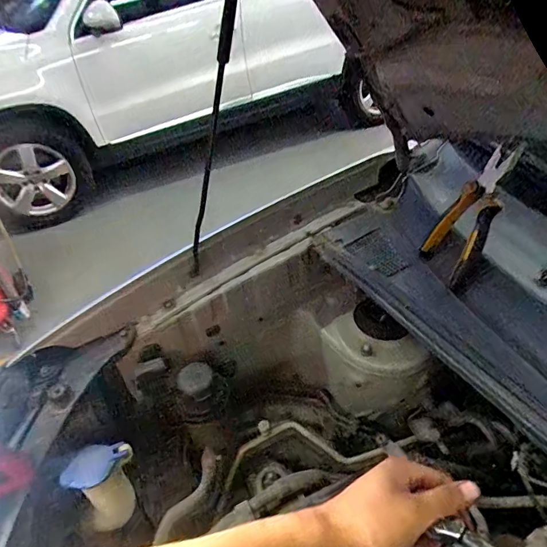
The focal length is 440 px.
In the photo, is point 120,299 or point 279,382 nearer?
point 120,299

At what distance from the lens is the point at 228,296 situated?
2.244 ft

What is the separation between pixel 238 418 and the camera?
0.740m

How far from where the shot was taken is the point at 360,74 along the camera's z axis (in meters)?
0.648

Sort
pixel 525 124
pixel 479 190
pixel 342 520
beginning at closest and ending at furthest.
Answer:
pixel 342 520, pixel 525 124, pixel 479 190

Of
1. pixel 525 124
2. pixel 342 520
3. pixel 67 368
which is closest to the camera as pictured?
pixel 342 520

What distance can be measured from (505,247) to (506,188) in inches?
2.81

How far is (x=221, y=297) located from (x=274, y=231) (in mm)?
148

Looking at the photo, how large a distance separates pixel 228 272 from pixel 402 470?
0.393m

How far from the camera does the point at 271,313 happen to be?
0.741 m

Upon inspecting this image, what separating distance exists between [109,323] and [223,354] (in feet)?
0.618

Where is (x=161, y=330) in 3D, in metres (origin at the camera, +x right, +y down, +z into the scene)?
(-0.165, 0.084, 0.644)

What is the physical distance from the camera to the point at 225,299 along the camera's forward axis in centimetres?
68.4

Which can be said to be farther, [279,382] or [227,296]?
[279,382]

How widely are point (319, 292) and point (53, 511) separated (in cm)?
49.0

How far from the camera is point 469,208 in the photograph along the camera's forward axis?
1.862ft

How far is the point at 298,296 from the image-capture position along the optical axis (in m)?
0.746

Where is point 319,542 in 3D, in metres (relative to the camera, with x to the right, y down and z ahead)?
(0.036, 0.214, 0.349)

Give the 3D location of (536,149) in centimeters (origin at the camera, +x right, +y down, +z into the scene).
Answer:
(30.3, -14.3, 50.3)

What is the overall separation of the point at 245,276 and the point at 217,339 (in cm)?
11.3

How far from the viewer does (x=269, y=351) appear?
2.503 feet

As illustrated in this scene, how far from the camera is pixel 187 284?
67.4 centimetres

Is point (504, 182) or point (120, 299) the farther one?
point (120, 299)
